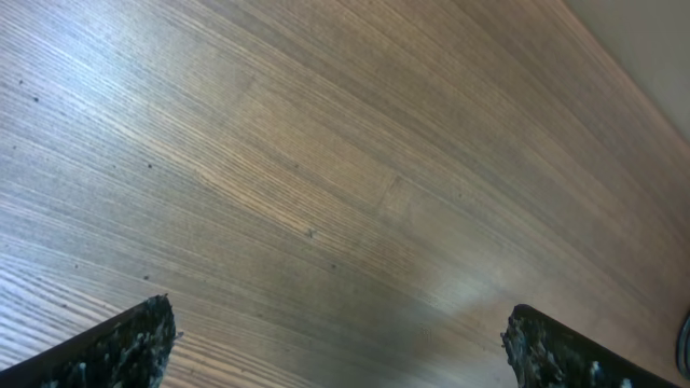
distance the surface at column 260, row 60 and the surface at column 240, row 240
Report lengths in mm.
159 millimetres
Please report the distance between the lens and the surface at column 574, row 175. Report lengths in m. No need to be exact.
0.44 metres
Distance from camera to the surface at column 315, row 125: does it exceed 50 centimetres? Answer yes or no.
no
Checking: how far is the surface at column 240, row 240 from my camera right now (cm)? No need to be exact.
31 centimetres
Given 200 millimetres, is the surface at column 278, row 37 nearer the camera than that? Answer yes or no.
no
